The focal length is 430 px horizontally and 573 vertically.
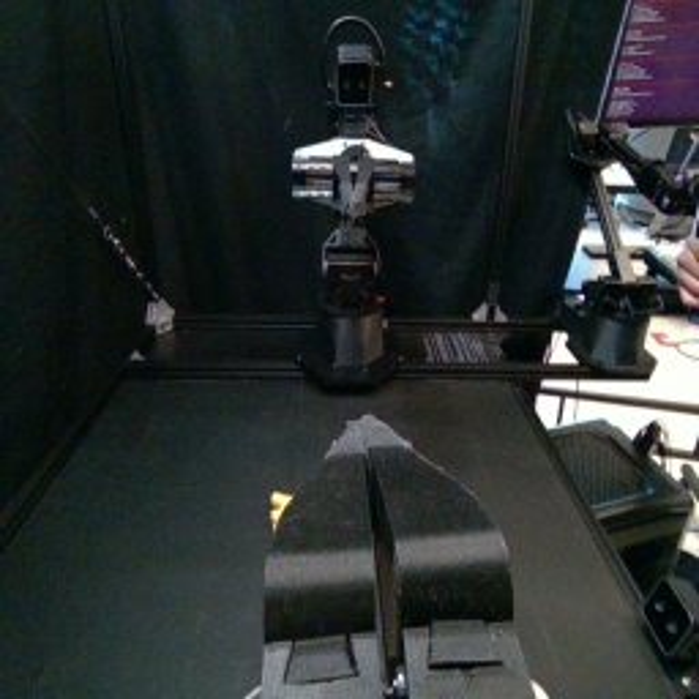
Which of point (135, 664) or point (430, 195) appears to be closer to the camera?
point (135, 664)

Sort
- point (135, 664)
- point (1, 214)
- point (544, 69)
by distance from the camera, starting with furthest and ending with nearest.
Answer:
1. point (544, 69)
2. point (1, 214)
3. point (135, 664)

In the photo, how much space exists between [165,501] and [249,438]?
149 mm

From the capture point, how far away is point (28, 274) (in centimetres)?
65.9

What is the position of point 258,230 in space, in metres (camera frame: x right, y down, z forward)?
(-0.219, -0.213, 1.022)

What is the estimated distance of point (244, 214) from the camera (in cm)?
101.1

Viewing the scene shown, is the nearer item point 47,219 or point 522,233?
point 47,219

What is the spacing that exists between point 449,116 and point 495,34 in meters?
0.149

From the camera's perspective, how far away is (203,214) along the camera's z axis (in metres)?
1.012

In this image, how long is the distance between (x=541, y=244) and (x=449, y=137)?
293mm

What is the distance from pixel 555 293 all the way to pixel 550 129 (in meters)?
0.281

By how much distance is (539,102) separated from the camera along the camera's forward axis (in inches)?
36.66

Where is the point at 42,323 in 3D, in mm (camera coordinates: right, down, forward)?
(-499, -31, 686)

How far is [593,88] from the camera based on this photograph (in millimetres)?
916

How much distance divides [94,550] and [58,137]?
1.748 feet

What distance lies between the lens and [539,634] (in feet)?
1.477

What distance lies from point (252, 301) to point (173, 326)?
0.196 meters

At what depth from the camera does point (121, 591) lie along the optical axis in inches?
19.61

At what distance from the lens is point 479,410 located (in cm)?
75.1

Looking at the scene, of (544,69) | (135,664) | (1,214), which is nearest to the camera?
(135,664)

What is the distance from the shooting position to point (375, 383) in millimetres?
800

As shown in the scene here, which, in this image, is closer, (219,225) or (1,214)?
(1,214)

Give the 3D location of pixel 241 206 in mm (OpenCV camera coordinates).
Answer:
(-255, -253, 1006)
